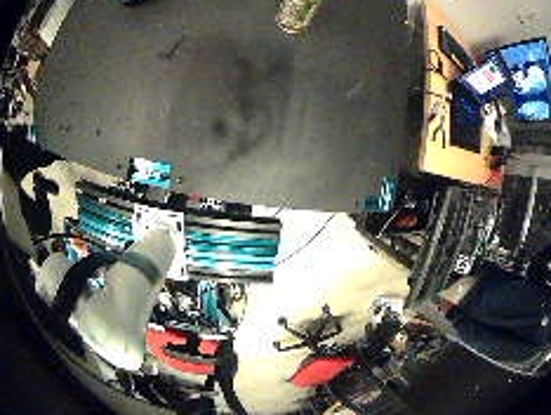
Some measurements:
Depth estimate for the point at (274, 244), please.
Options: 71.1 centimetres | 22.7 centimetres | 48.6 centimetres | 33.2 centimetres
48.6 centimetres
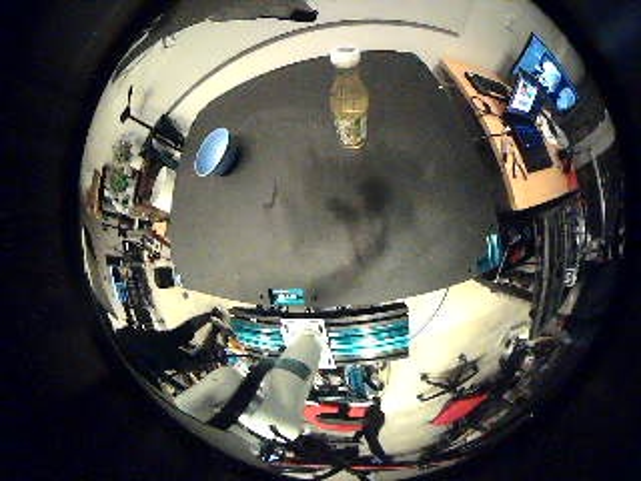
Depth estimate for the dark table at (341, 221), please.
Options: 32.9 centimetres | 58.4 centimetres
32.9 centimetres
